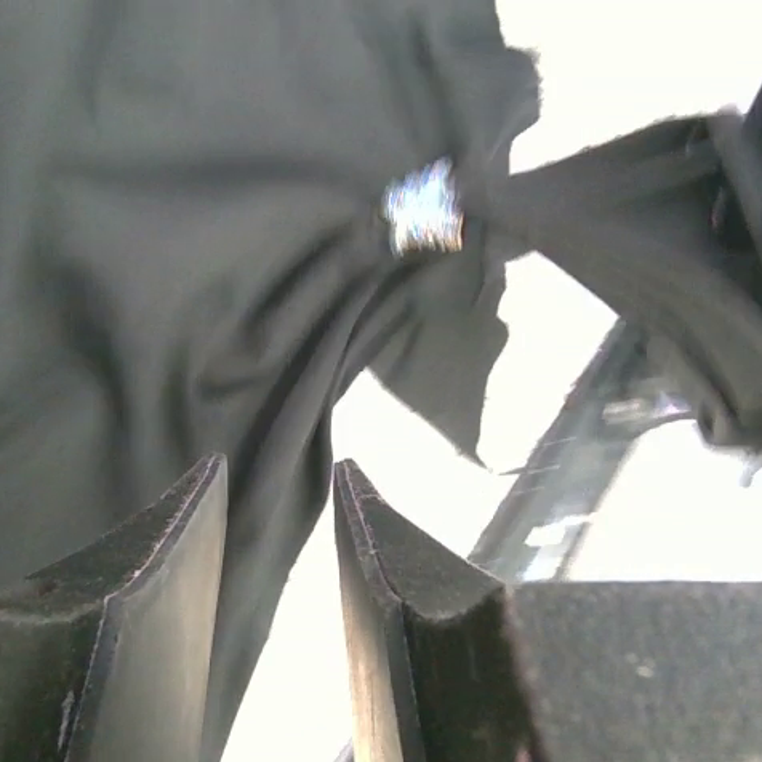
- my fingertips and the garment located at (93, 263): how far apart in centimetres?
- 9.4 centimetres.
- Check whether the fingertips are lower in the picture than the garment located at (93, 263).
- Yes.
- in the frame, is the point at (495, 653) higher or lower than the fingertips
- Lower.
